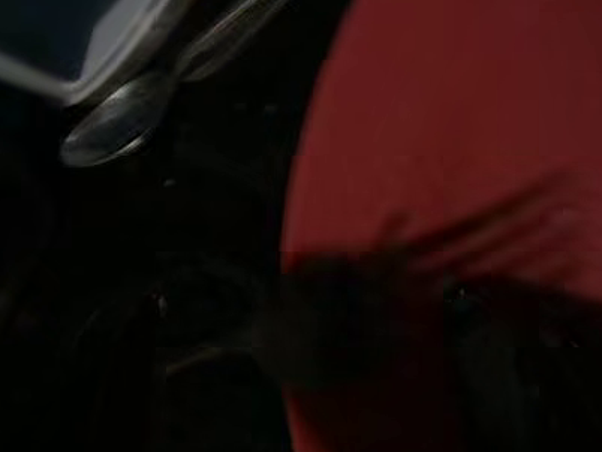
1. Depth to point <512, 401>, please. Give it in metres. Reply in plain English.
Roughly 0.083 m from the viewpoint.
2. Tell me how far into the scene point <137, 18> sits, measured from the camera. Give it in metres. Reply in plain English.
Somewhere near 0.265 m.
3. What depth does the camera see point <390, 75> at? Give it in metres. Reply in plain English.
The depth is 0.123 m.
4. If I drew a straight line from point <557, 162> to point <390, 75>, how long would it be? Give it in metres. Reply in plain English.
My estimate is 0.036 m.
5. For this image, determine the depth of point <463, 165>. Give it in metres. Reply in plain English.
About 0.118 m from the camera.
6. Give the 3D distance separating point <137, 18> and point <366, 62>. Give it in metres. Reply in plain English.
Around 0.175 m.
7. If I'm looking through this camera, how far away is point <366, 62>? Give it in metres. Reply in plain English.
It's roughly 0.125 m from the lens.
